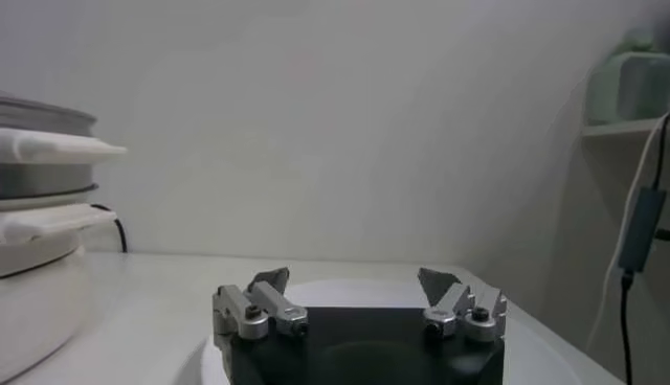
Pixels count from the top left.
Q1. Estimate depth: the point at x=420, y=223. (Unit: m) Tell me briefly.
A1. It's about 0.667 meters away.

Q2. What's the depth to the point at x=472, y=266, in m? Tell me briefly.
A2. Depth: 0.687 meters.

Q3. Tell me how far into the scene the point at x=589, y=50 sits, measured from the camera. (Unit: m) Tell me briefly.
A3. 0.649 meters from the camera.

